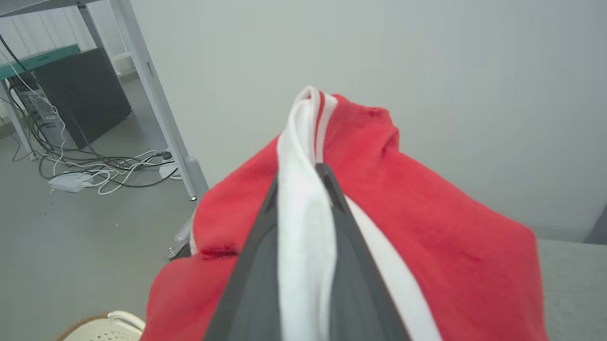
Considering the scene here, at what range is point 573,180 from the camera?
1.460 feet

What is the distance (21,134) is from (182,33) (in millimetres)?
1423

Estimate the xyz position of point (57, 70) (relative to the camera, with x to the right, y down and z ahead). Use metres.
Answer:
(-1.193, -0.483, 1.274)

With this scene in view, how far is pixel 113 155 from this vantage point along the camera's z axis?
52.38 inches

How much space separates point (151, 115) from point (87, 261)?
3.795 ft

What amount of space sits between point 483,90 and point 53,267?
1.171 m

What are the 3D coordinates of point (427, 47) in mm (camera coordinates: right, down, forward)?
(195, -193, 407)

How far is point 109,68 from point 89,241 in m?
1.215

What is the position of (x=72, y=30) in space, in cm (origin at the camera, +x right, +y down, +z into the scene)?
(-189.9, -115.1, 212.7)

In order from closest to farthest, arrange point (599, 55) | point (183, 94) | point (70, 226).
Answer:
point (599, 55) < point (183, 94) < point (70, 226)

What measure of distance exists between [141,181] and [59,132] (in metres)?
0.663

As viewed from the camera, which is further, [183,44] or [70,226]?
[70,226]

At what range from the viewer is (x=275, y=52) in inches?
19.50

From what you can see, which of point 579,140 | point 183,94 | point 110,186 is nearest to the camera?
point 579,140

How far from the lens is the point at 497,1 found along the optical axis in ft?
1.131

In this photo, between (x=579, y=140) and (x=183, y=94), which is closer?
(x=579, y=140)

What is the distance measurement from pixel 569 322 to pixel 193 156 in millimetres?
756

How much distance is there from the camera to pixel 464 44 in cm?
38.8

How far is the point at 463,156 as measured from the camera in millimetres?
488

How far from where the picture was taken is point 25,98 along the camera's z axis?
1.281m

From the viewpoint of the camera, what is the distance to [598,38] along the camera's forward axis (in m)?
0.327

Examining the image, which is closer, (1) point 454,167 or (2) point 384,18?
(2) point 384,18

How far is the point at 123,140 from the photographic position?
1468mm
